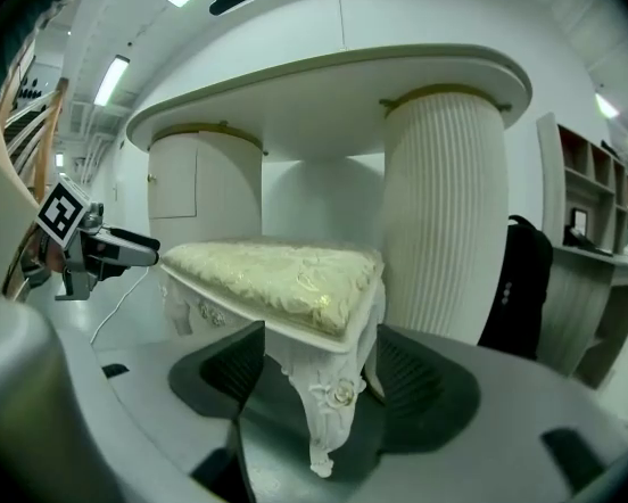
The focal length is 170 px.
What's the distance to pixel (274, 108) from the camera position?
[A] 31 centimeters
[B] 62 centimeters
A
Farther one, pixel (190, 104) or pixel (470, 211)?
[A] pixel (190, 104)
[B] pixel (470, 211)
A
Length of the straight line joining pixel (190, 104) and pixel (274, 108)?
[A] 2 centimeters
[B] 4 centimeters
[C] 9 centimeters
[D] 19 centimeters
D
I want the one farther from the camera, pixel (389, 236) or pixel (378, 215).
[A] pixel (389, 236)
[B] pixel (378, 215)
B
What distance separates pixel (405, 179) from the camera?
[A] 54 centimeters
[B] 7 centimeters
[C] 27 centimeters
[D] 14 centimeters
C
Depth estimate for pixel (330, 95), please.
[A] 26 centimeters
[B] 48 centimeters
A
